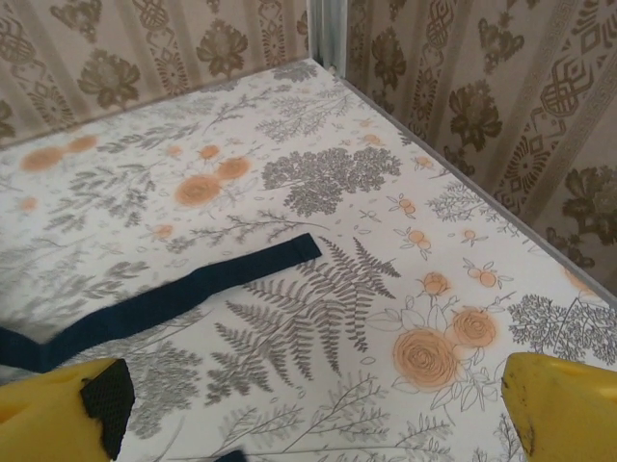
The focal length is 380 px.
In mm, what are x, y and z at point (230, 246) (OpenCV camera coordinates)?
(-64, 13, 302)

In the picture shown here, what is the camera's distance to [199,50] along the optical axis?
1.520 feet

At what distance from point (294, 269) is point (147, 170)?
18.9cm

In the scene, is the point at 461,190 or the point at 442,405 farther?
the point at 461,190

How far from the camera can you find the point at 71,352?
0.788 ft

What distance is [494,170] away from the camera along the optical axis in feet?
1.21

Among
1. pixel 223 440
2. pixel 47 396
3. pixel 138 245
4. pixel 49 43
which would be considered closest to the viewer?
pixel 47 396

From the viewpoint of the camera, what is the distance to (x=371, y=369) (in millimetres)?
235

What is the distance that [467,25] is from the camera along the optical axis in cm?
33.1

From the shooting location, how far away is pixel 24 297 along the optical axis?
0.28 metres

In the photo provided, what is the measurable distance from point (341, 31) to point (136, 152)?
308 millimetres

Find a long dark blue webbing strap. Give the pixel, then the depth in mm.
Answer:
(183, 289), 271 mm

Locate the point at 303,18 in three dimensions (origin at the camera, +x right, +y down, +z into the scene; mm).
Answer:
(-11, -284, 500)

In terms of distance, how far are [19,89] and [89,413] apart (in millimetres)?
459

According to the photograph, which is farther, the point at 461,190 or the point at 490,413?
the point at 461,190

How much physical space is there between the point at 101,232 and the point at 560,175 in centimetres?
38.6

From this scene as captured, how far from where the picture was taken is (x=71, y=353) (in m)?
0.24

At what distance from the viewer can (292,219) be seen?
0.32 meters
